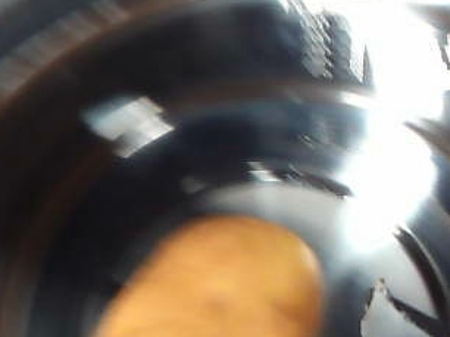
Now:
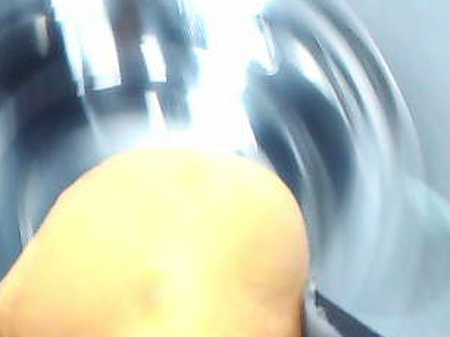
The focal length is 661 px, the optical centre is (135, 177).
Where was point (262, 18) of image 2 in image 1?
[439, 29]
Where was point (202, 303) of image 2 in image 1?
moved
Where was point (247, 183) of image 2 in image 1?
moved
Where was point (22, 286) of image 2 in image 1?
moved
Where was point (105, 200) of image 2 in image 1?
moved
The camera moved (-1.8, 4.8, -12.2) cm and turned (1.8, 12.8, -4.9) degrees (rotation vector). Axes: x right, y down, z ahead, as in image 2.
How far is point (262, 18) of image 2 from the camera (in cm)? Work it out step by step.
In image 1: (439, 29)
Lens distortion: small
Without the rotation = (439, 29) rotated by (-1.8, -12.8, 4.9) degrees = (283, 79)
Parallax in y = 79 − 18 = 61 px
Pixels from centre = 79 − 177 = -98 px
Depth = (focal length × move down − pixels from centre × move ahead) ÷ parallax = (661 × 4.8 − (-98) × (-12.2)) ÷ 61 = (3172.8 − 1195.6) ÷ 61 = 1977.2 ÷ 61 = 32.4 cm
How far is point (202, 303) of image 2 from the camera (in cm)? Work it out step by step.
In image 1: it moved, so can't triangulate
Estimated depth ≈ 10.2 cm
